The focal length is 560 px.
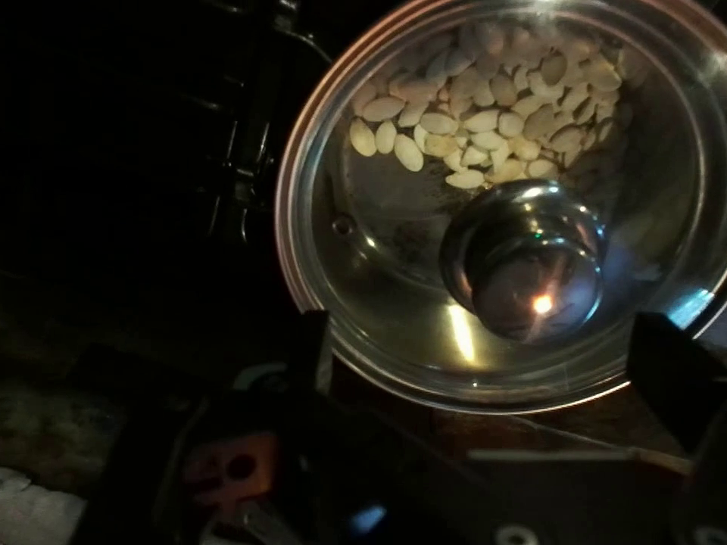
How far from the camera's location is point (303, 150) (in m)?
0.206

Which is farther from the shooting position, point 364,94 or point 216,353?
point 216,353

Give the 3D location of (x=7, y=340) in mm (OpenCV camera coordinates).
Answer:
(-240, 46, 380)

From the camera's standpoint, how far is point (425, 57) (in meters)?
0.273

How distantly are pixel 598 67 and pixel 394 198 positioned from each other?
4.82 inches

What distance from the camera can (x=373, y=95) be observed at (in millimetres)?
288

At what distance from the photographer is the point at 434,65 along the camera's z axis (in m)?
0.274

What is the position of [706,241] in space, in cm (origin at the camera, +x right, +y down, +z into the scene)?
(14.5, -1.3, 23.3)

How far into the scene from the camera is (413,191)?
31.6cm

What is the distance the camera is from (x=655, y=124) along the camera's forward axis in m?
0.264

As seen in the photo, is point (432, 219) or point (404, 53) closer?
point (404, 53)

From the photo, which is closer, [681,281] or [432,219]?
[681,281]

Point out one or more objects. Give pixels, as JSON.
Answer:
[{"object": "metal knob", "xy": [540, 291]}]

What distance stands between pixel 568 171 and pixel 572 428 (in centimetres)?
26.5

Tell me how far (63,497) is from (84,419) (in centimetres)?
4.1

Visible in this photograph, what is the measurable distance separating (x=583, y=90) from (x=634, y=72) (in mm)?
23

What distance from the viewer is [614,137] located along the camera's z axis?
0.283 meters

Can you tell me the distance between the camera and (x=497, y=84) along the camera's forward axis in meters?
0.274
